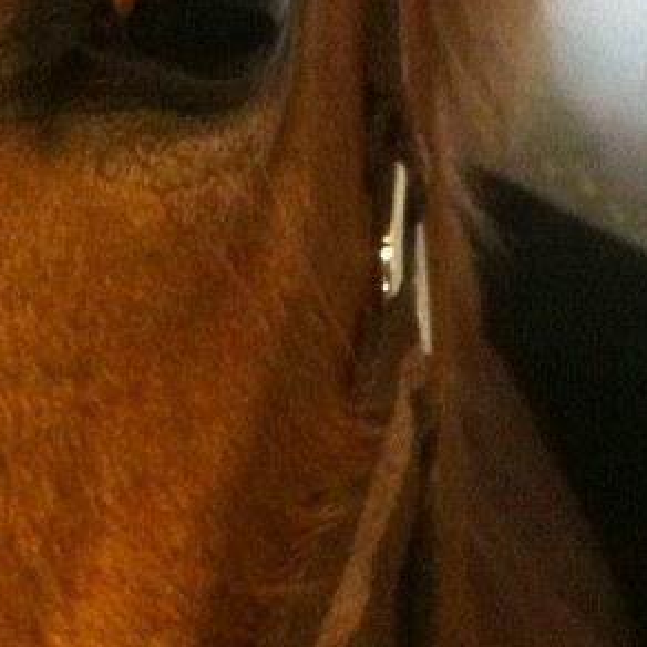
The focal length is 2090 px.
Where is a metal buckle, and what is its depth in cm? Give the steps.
Pixel: (406, 251)
Edges: (395, 158), (426, 357)
Span in pixels = sqrt((426 - 395)^2 + (357 - 158)^2) = 201 px
Actual span ≈ 5.0 cm
Distance = focal length * actual span / span in pixels = 2090 * 5.0 / 201 = 52.0 cm
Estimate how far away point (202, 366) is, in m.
0.438
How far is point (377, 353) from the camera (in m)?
0.500
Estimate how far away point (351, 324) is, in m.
0.501
